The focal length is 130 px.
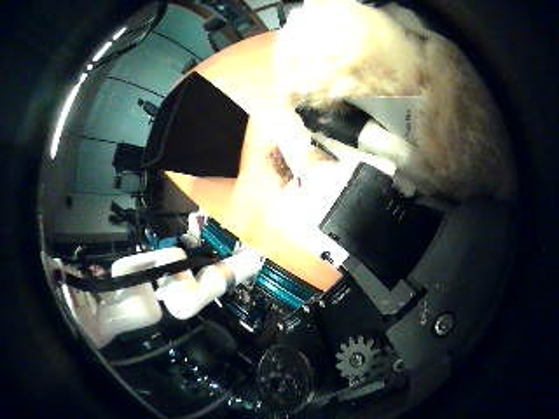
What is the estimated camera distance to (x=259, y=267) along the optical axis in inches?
17.72

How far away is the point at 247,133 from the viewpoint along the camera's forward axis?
18.57 inches

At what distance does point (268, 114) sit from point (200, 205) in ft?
1.667

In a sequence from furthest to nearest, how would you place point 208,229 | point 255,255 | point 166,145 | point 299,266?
1. point 208,229
2. point 255,255
3. point 299,266
4. point 166,145

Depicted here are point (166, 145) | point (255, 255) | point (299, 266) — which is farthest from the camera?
point (255, 255)

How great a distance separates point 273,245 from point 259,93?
0.627 m

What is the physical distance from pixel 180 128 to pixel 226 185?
0.286 meters

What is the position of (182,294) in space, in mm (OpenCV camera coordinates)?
(-208, 196, 209)

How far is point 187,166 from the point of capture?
308 mm

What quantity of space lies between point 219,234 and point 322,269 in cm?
46.6

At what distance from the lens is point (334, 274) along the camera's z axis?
327mm

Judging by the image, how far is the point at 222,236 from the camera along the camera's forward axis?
566 mm

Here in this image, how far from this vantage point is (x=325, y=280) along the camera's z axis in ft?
1.100

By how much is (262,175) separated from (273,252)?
0.848 ft

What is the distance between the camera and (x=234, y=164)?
0.450 metres

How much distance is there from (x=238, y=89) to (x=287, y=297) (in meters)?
0.974

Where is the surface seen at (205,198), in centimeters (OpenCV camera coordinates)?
(-33.6, -3.4, 56.4)

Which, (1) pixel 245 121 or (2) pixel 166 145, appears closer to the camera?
(2) pixel 166 145

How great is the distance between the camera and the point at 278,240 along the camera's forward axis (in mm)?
404

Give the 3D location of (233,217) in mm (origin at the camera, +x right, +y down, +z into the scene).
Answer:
(-169, 46, 486)

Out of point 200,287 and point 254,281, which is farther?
point 254,281

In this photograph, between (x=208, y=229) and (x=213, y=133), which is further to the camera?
(x=208, y=229)

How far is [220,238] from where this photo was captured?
0.567 meters
